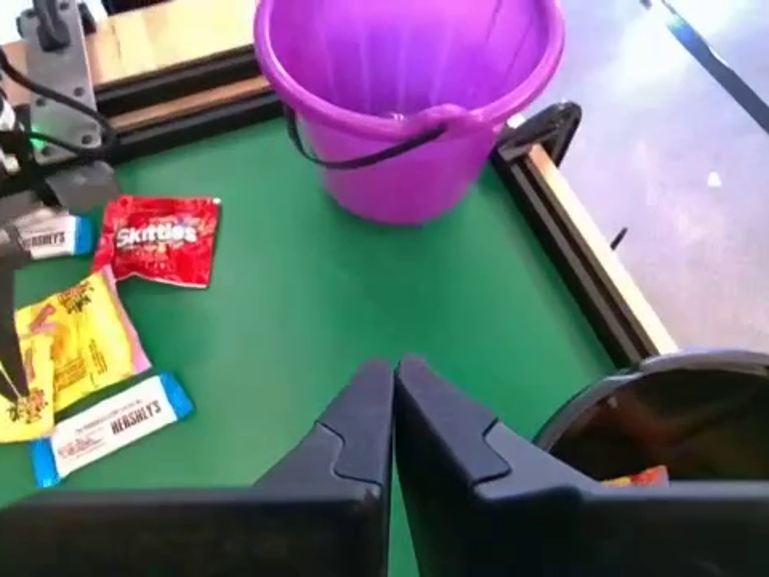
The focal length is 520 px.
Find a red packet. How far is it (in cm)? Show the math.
Position in the image: (157, 233)
Endpoints: (101, 232), (214, 243)
Size in pixels = √((214 − 101)² + (243 − 232)²) = 114 px
True size ≈ 8.4 cm
Distance = focal length × true size ÷ size in pixels = 520 × 8.4 ÷ 114 = 38.3 cm
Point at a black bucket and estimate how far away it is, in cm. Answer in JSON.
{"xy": [724, 415], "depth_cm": 22.4}
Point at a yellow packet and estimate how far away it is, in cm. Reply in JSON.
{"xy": [79, 314], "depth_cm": 34.1}
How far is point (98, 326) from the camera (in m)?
0.336
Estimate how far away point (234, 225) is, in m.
0.384
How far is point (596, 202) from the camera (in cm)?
142.8
